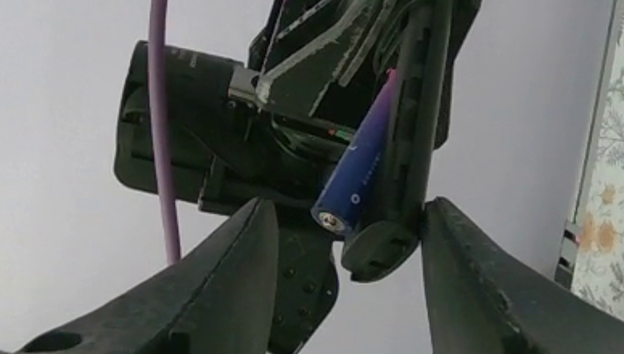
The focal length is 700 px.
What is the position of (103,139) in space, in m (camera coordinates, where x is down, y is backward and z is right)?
(-0.038, -0.696, -0.204)

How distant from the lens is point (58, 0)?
66.6cm

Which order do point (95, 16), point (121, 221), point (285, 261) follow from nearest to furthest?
point (285, 261), point (95, 16), point (121, 221)

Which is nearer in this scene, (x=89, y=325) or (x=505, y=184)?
(x=89, y=325)

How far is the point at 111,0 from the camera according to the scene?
671 millimetres

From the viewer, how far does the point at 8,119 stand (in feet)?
2.247

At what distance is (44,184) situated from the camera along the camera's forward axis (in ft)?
2.302

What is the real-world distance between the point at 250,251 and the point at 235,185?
23.7 centimetres

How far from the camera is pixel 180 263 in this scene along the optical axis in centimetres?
10.9

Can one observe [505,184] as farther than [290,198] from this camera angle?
Yes

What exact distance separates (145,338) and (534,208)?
0.739 meters

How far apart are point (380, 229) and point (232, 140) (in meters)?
0.201

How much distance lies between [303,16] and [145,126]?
0.121m

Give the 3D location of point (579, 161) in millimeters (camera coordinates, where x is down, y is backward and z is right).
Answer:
(-17, -754, 297)

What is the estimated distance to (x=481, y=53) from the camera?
72.3cm

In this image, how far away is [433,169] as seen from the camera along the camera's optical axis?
2.445 ft

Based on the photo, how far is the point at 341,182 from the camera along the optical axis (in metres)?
0.152

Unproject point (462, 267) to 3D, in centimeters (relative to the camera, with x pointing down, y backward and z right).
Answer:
(1.3, -10.3, 2.2)

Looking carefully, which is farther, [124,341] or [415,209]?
[415,209]

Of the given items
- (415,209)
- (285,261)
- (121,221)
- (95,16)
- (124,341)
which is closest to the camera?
(124,341)

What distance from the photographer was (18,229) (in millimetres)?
709

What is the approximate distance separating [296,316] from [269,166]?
7.9 cm

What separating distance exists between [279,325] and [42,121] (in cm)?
42.5
